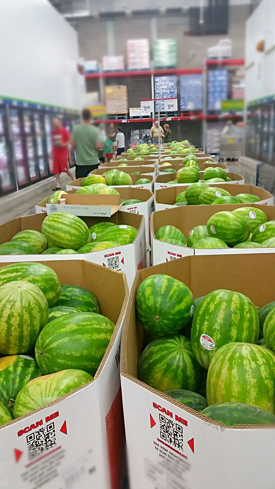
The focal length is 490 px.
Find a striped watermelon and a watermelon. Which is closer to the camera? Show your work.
Striped watermelon: at (48, 390), depth ≈ 181.1 cm
Watermelon: at (222, 323), depth ≈ 201.7 cm
Depths: 181.1 < 201.7
Answer: striped watermelon
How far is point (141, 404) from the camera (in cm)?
166.4
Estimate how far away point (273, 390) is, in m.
1.82
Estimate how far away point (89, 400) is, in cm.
167.6
